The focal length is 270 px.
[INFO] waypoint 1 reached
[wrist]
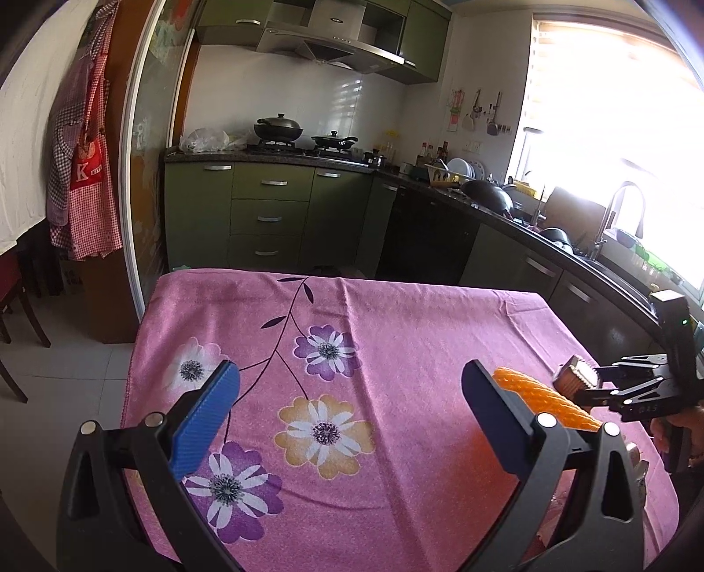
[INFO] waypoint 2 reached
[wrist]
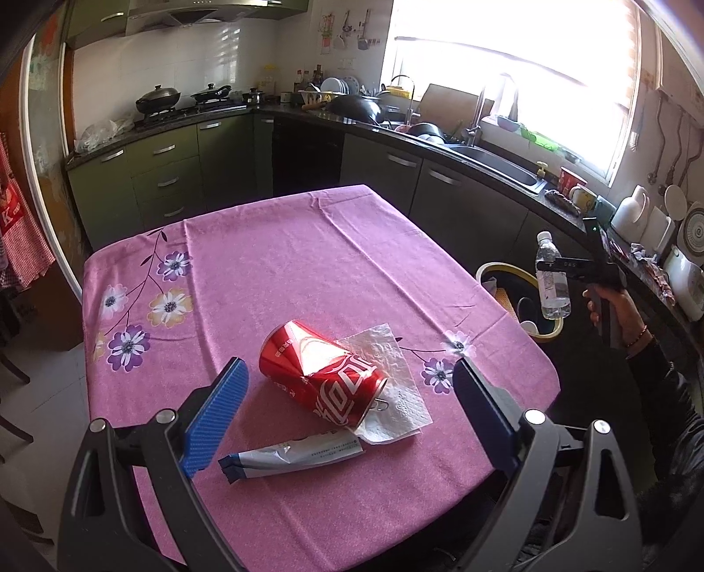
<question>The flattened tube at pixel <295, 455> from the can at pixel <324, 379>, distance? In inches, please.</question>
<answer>I get 3 inches.</answer>
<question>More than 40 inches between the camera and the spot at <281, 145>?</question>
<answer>yep</answer>
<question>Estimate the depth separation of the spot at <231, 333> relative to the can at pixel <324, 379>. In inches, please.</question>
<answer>4 inches.</answer>
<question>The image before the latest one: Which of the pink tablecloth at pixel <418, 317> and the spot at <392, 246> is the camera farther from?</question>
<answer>The spot at <392, 246> is the more distant one.</answer>
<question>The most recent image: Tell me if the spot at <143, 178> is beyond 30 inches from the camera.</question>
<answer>yep</answer>
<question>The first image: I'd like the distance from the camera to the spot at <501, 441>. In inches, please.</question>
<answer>That's 3 inches.</answer>
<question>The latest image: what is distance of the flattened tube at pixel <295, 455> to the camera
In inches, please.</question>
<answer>It's 8 inches away.</answer>
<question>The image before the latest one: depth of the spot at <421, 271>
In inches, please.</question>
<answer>It's about 53 inches away.</answer>
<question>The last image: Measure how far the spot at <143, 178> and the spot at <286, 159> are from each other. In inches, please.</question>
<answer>36 inches</answer>
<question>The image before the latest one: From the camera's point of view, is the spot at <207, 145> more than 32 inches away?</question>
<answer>yep</answer>
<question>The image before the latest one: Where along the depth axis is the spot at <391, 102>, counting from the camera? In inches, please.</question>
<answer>About 75 inches.</answer>
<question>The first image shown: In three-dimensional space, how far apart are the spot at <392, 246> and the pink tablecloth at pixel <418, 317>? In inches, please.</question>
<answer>The distance is about 49 inches.</answer>
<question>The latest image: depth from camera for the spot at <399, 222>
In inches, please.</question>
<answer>Roughly 21 inches.</answer>
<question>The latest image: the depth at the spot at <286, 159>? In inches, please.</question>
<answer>It's 56 inches away.</answer>
